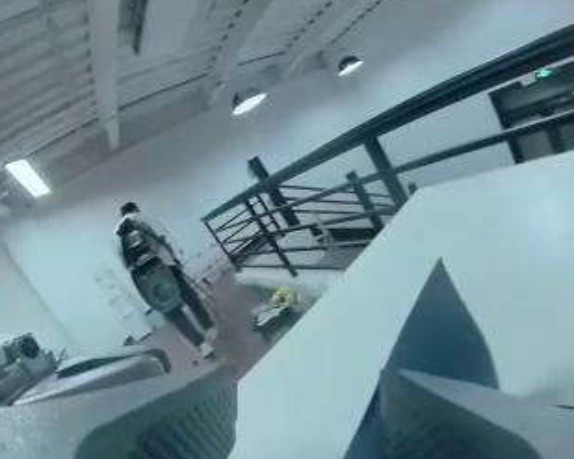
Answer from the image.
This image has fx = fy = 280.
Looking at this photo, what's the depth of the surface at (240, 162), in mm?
5060 mm
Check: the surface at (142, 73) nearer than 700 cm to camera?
yes
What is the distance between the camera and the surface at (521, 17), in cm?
316.6 cm
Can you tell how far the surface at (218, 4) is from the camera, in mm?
2658 mm
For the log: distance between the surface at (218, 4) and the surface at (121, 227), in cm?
262.0 cm
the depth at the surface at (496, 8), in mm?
3355 mm
